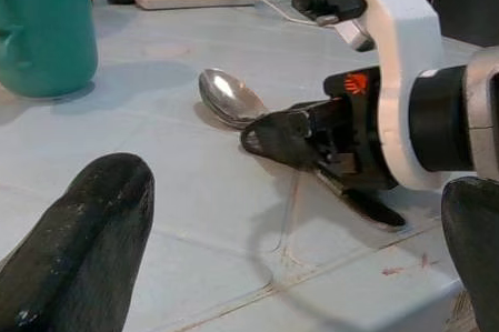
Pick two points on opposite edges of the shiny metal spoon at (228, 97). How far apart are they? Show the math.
True size ≈ 3.0 cm
Edges: (214, 113), (243, 83)
Size in pixels = √((243 − 214)² + (113 − 83)²) = 42 px
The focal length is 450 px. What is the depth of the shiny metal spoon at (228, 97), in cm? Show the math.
Depth = focal length × true size / size in pixels = 450 × 3.0 / 42 = 32.1 cm
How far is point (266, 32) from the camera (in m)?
0.557
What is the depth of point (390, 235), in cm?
21.0
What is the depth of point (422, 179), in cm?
19.9
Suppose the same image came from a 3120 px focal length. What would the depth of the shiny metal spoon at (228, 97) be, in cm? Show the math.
Depth = focal length × true size / size in pixels = 3120 × 3.0 / 42 = 222.9 cm
